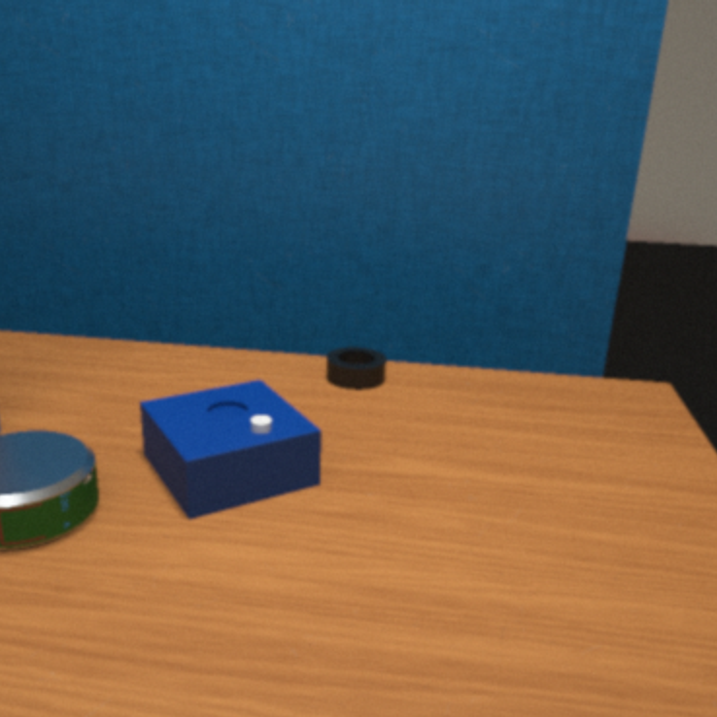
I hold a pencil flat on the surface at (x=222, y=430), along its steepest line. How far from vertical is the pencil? roughly 90 degrees
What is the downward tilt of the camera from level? roughly 21 degrees
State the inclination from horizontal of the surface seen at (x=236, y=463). roughly 90 degrees
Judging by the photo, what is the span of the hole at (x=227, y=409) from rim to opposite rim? roughly 0.026 metres
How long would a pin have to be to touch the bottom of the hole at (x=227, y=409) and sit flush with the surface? roughly 0.003 metres
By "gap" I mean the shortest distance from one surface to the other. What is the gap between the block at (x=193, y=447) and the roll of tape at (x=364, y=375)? roughly 0.098 metres
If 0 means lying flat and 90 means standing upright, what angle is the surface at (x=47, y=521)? roughly 90 degrees
